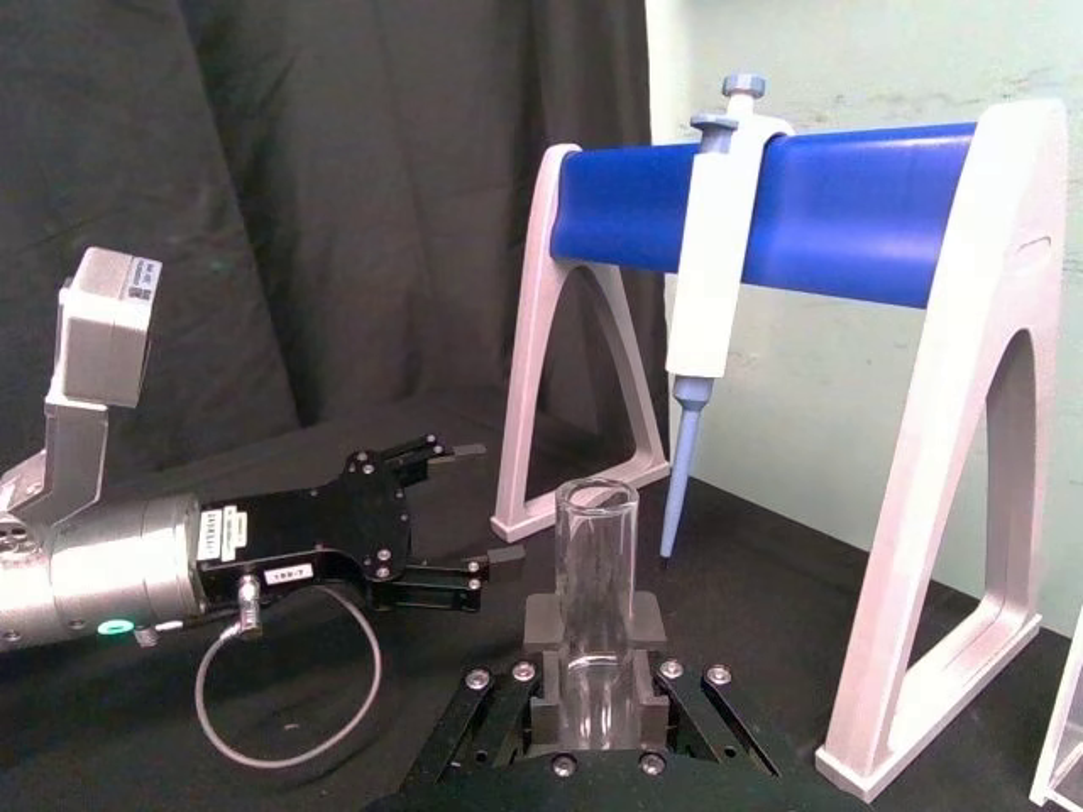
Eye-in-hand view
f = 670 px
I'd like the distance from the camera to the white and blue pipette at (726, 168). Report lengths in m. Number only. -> 0.294
